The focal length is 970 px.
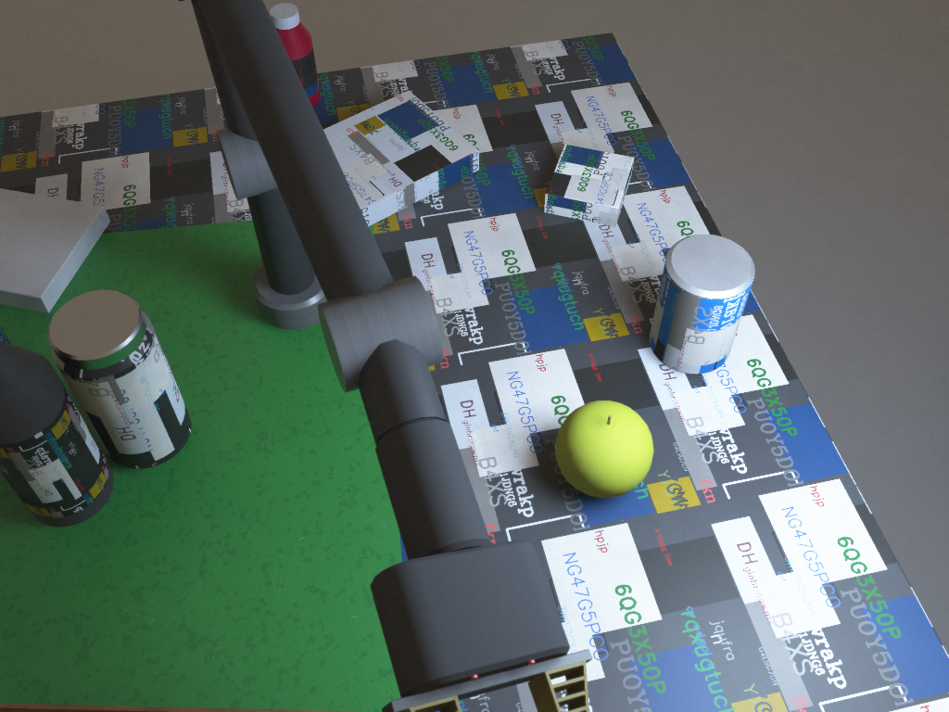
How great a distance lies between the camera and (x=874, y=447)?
1769 millimetres

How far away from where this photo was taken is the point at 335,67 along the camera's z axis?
2.492 meters

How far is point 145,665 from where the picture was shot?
0.712 meters

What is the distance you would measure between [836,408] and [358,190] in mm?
1185

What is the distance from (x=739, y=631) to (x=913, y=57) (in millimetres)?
2227

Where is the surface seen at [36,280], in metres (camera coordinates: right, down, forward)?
(-0.414, -0.071, 0.919)

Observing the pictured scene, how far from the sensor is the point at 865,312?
196.8 centimetres

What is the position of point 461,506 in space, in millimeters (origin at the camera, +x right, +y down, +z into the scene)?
(-7, 81, 524)

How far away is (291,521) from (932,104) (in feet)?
7.139

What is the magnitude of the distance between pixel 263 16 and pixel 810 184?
179.0 centimetres

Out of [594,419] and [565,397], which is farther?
[565,397]

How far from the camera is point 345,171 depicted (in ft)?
3.300

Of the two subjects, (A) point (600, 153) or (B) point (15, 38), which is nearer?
(A) point (600, 153)

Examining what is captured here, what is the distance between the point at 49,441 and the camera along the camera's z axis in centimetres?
70.6

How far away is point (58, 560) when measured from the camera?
0.764 meters

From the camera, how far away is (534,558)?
0.532m

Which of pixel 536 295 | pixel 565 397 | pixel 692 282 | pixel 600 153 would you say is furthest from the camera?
pixel 600 153
